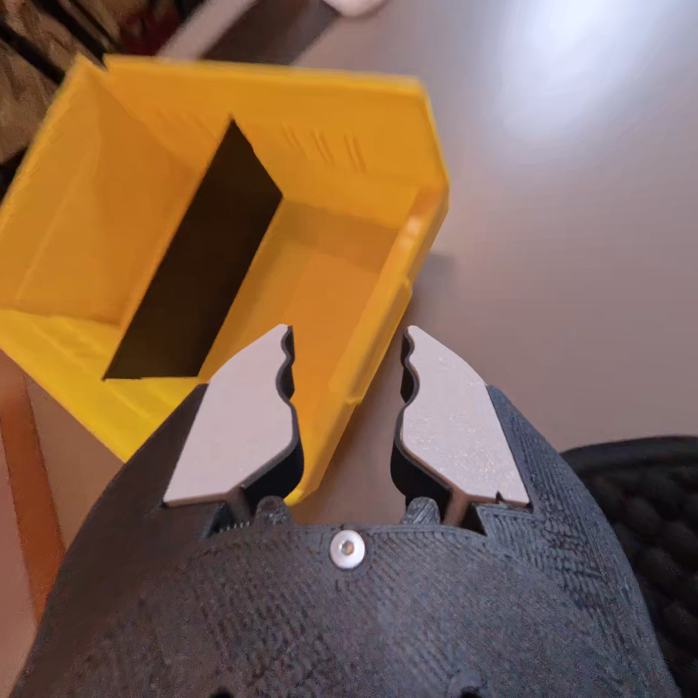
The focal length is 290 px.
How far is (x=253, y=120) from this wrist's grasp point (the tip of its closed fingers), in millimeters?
158

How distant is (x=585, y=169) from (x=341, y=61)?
241 millimetres

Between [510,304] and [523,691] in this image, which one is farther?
[510,304]

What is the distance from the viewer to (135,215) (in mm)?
285

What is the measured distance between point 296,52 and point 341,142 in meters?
0.230

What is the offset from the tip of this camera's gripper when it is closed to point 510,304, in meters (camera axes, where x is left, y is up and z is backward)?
(-0.107, 0.020, -0.050)

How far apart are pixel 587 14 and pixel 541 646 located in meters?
0.361

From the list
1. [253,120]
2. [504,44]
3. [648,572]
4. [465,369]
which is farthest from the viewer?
[504,44]

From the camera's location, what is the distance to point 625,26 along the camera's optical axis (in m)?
0.202

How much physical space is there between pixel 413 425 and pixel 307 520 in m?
0.177

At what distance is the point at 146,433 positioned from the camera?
163 mm

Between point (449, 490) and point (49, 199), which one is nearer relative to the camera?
point (449, 490)

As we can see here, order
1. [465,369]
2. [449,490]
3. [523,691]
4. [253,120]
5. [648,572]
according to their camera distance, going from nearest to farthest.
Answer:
1. [523,691]
2. [449,490]
3. [465,369]
4. [648,572]
5. [253,120]

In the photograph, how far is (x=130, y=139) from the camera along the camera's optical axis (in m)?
0.260

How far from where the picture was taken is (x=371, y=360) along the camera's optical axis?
0.565ft

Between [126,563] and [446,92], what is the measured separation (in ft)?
1.081

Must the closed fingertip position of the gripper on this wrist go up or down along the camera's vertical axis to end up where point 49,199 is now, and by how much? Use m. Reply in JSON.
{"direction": "up", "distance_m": 0.111}

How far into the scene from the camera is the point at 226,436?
0.245 feet

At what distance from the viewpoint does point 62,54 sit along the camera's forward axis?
2115 millimetres

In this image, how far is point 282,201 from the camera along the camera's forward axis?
26.5 cm

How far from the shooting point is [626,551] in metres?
0.140

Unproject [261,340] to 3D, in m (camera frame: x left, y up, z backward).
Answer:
(0.034, 0.003, -0.113)

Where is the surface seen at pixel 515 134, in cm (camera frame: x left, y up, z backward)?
(-12.1, 15.6, -21.3)

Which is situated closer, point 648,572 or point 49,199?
point 648,572

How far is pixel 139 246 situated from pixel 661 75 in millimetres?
435

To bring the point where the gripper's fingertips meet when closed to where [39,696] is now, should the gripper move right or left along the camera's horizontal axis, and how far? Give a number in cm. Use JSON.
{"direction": "left", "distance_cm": 4.0}

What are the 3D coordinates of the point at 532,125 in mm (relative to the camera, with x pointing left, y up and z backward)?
(-132, 161, -211)
